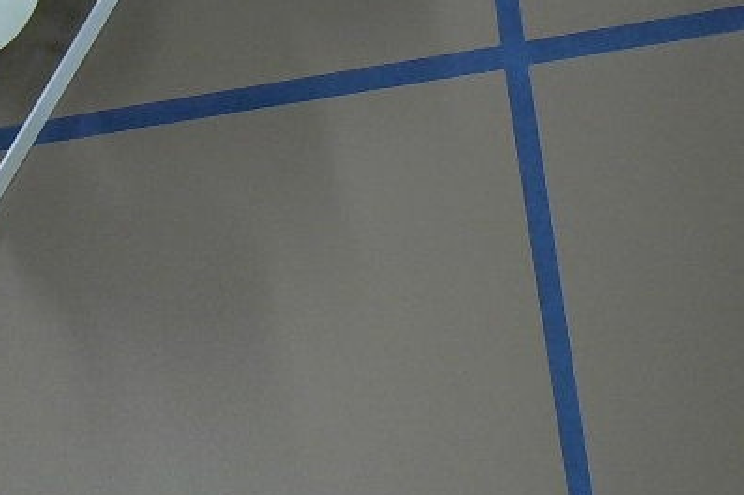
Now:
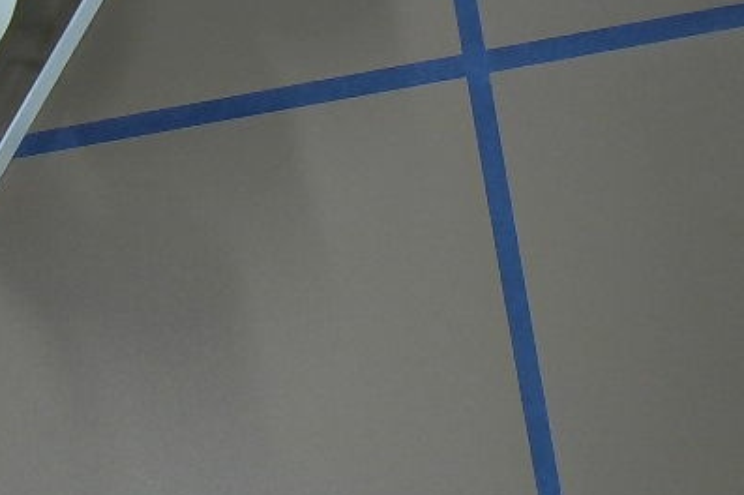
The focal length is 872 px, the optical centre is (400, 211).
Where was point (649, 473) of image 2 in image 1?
[685, 481]
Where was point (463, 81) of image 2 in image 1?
[502, 73]
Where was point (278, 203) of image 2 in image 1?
[306, 196]
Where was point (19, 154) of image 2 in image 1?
[40, 141]
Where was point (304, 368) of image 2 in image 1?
[330, 366]
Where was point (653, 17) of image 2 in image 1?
[699, 10]
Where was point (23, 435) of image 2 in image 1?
[40, 429]
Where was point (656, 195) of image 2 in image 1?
[699, 195]
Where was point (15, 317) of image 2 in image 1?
[34, 308]
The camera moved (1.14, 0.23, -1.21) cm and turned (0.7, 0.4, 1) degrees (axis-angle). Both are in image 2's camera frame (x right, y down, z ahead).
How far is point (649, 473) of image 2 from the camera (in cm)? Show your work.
In image 1: (685, 481)
Lens distortion: small
Corrected for the turn = (685, 481) rotated by (-0.7, -0.4, -1) degrees = (684, 487)
Parallax in x = 684 - 649 = 35 px
Pixels from centre = 684 - 400 = 284 px
Depth = (focal length · move right - pixels from centre · move ahead) / parallax = (872 · 1.14 - 284 · (-1.21)) / 35 = (994.08 - (-343.64)) / 35 = 1337.72 / 35 = 38.2 cm
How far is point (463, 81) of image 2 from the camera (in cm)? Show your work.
In image 1: (502, 73)
Lens distortion: small
Corrected for the turn = (502, 73) rotated by (-0.7, -0.4, -1) degrees = (493, 82)
Parallax in x = 493 - 463 = 30 px
Pixels from centre = 493 - 400 = 93 px
Depth = (focal length · move right - pixels from centre · move ahead) / parallax = (872 · 1.14 - 93 · (-1.21)) / 30 = (994.08 - (-112.53)) / 30 = 1106.61 / 30 = 36.9 cm
